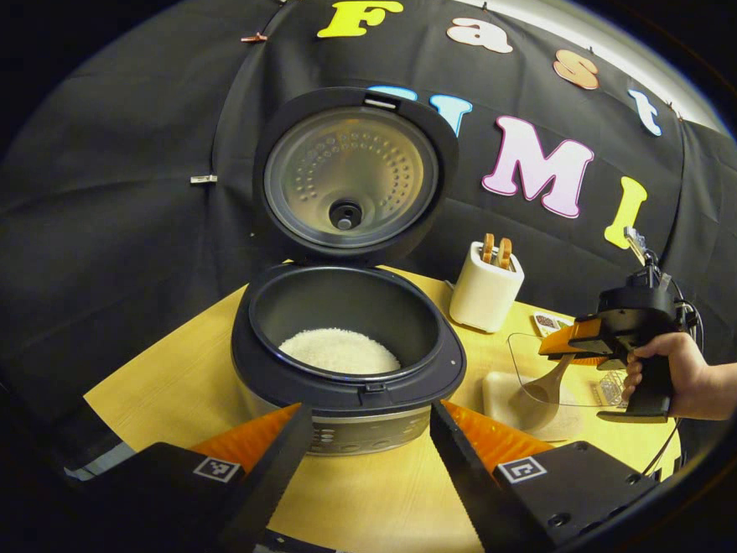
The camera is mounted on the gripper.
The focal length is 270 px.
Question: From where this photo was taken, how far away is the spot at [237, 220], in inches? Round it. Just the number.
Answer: 32

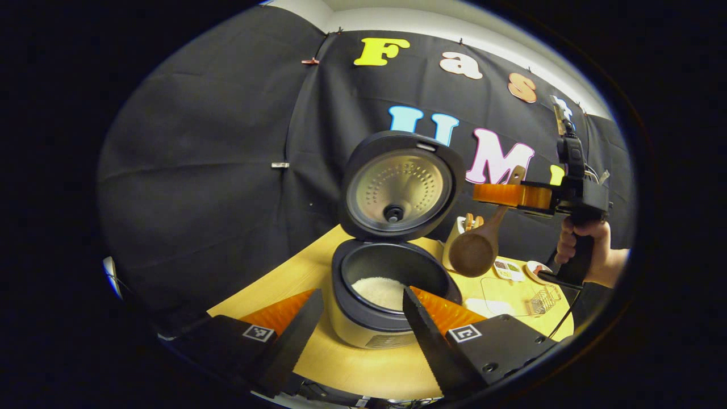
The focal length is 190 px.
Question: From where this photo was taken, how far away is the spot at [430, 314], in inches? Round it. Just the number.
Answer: 4

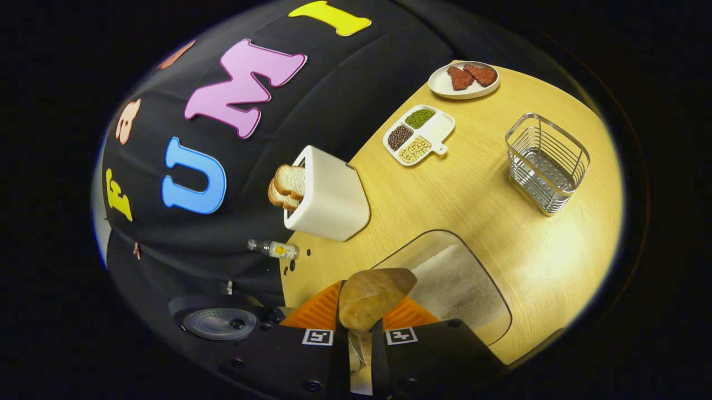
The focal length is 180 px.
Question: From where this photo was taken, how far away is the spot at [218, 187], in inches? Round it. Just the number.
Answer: 21

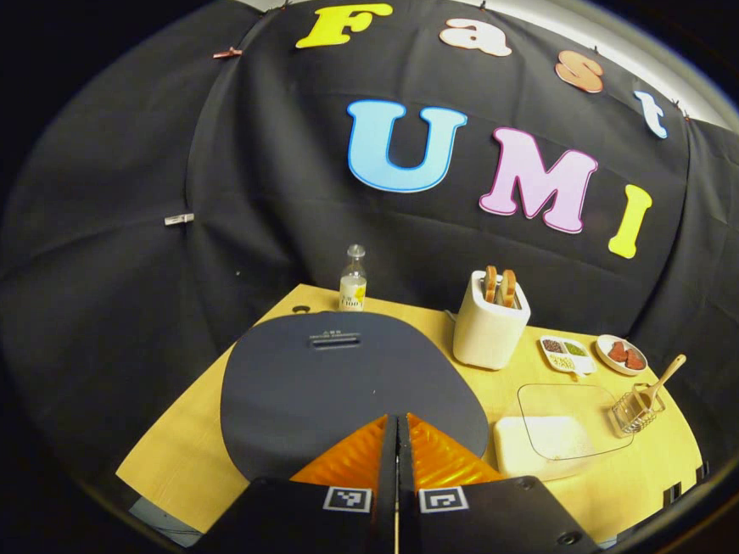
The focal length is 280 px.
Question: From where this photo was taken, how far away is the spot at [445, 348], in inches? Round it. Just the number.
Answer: 22

